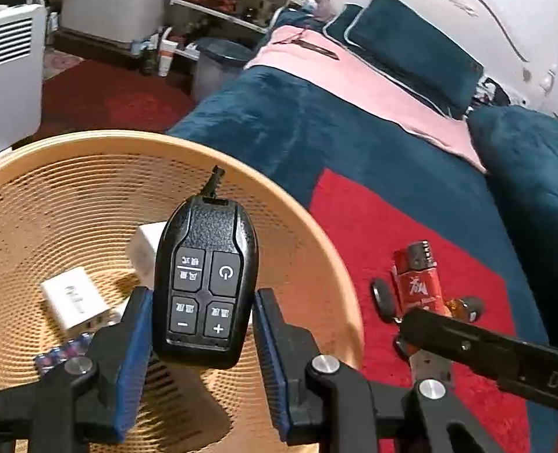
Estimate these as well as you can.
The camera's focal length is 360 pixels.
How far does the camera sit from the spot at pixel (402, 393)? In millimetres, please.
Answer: 78 mm
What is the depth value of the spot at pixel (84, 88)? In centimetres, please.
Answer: 127.3 cm
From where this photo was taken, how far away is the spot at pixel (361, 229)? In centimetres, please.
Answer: 49.1 cm
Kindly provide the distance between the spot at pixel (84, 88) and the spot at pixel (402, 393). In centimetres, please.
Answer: 159.2 cm
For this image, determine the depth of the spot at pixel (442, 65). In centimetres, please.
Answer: 131.6 cm
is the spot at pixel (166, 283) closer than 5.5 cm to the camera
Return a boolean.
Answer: false
